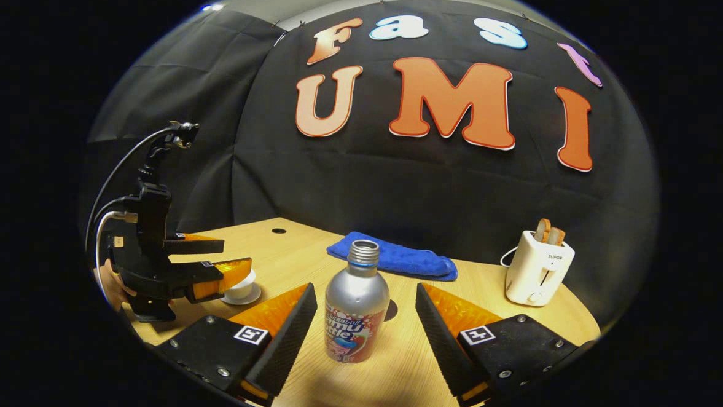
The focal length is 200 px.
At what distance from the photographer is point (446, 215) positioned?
0.469m

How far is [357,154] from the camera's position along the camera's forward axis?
54.4cm

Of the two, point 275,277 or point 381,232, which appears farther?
point 381,232

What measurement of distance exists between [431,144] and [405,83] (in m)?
0.216

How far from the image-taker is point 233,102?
2.256 feet

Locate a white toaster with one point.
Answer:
[539, 275]

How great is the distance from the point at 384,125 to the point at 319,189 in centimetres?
30.1

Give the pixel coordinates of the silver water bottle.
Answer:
(356, 312)

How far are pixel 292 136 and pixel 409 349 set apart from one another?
2.436ft

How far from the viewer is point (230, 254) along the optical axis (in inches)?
14.87

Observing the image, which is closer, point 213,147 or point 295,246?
point 295,246

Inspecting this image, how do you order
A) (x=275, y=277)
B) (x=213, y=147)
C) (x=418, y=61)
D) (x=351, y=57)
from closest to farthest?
1. (x=275, y=277)
2. (x=418, y=61)
3. (x=351, y=57)
4. (x=213, y=147)

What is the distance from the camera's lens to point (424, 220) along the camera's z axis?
500 millimetres

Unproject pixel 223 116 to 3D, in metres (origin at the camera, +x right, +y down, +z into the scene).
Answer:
(-0.645, -0.455, 0.662)

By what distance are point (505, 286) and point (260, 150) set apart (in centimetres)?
97.3

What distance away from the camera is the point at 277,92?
2.204 feet

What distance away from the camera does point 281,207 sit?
2.342 feet

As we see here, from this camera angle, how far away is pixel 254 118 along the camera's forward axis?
28.84 inches

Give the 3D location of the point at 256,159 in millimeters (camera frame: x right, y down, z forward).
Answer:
(-441, -208, 727)
